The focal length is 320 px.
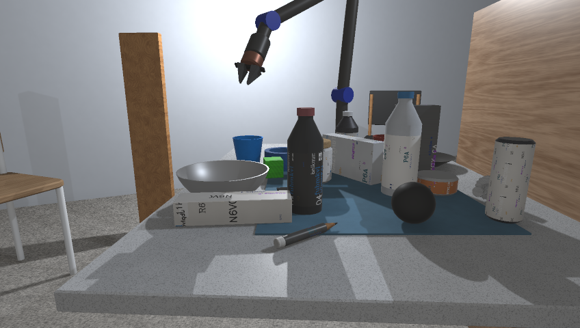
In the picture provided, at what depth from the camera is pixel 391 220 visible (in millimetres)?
526

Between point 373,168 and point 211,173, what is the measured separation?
0.359 meters

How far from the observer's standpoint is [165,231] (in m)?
0.489

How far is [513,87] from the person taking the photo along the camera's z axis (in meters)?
0.940

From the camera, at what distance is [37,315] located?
1.241 metres

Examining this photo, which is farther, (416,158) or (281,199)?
(416,158)

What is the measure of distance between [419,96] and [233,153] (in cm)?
206.6

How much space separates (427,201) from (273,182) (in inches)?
14.23

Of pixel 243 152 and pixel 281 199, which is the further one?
pixel 243 152

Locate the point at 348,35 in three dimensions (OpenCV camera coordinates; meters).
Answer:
(0.200, -0.439, 1.097)

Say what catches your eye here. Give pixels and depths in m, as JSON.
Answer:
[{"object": "box", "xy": [232, 208], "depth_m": 0.502}, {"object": "bottle", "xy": [305, 164], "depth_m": 0.528}]

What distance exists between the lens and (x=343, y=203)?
606 millimetres

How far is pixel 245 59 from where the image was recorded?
897 mm

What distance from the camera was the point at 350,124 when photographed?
923 mm

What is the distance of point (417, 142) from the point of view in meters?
0.620

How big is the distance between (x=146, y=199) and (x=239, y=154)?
129.1 cm

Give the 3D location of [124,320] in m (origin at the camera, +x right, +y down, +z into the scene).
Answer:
(-0.625, 0.594, 1.212)

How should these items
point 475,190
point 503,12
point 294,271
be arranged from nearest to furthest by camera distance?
point 294,271, point 475,190, point 503,12
